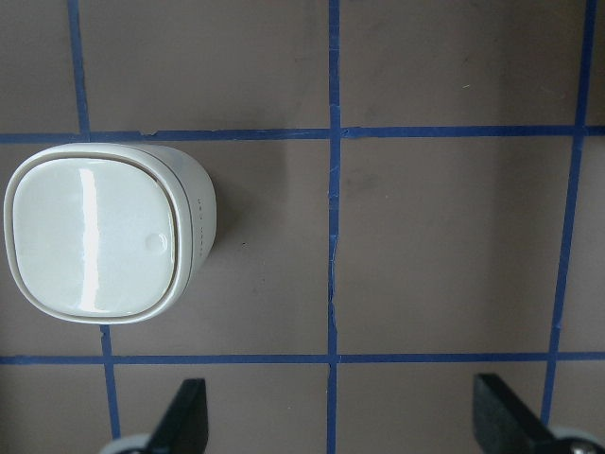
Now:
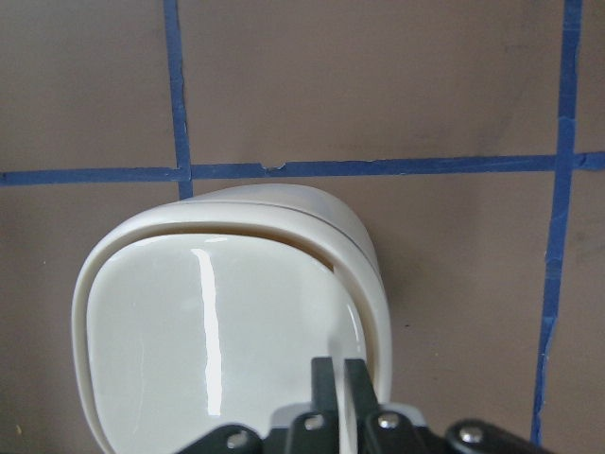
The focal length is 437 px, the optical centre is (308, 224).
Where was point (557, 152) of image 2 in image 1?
[330, 127]
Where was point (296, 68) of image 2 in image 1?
[161, 67]
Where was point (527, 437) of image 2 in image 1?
[326, 317]
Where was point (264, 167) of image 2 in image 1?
[141, 134]
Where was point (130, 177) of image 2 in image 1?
[46, 139]
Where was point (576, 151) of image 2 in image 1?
[341, 126]
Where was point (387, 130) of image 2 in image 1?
[223, 111]
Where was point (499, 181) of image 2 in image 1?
[296, 145]
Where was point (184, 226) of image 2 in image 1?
[69, 153]
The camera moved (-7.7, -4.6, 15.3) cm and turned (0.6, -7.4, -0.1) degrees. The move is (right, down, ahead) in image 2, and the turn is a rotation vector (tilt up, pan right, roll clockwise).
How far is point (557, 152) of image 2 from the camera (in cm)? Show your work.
Same point in image 1: (330, 127)
Lens distortion: small
Corrected for the turn = (330, 127) rotated by (-0.6, 7.4, 0.1) degrees = (387, 130)
Parallax in x = 387 − 557 = -170 px
Pixels from centre = 387 − 308 = 79 px
Depth = (focal length × move right − pixels from centre × move ahead) ÷ parallax = (437 × (-7.7) − 79 × 15.3) ÷ (-170) = (-3364.9 − 1208.7) ÷ (-170) = -4573.6 ÷ (-170) = 26.9 cm
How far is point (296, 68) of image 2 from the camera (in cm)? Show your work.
Same point in image 1: (161, 67)
Lens distortion: small
Corrected for the turn = (161, 67) rotated by (-0.6, 7.4, 0.1) degrees = (222, 77)
Parallax in x = 222 − 296 = -74 px
Pixels from centre = 222 − 308 = -86 px
Depth = (focal length × move right − pixels from centre × move ahead) ÷ parallax = (437 × (-7.7) − (-86) × 15.3) ÷ (-74) = (-3364.9 − (-1315.8)) ÷ (-74) = -2049.1 ÷ (-74) = 27.7 cm
